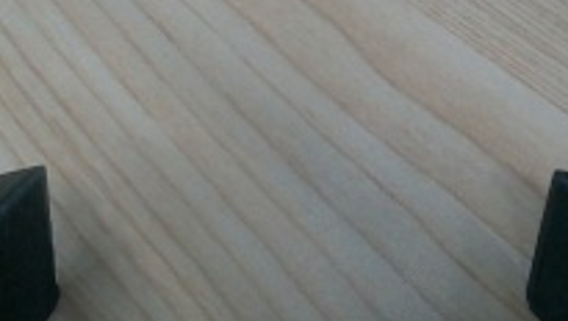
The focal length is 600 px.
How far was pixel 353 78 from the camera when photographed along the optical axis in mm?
159

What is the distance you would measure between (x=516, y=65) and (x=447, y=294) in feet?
0.21

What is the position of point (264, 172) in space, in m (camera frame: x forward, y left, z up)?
(0.147, 0.005, -0.003)

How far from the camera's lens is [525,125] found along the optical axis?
0.507ft

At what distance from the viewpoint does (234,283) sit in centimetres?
13.6

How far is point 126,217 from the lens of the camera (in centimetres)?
14.1

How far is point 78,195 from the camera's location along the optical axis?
14.3cm

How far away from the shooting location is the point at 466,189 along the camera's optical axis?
0.15m

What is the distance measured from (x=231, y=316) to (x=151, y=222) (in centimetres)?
2.9

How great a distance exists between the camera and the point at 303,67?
16.0 centimetres

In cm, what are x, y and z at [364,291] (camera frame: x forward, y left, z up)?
(13.6, -1.8, -2.9)

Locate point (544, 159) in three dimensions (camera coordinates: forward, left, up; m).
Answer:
(0.151, -0.062, 0.000)

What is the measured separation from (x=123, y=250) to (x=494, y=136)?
0.308 ft

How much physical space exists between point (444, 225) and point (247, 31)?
72 millimetres

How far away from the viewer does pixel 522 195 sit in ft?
0.48

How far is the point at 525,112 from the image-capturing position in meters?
0.16

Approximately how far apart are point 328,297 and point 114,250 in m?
0.05
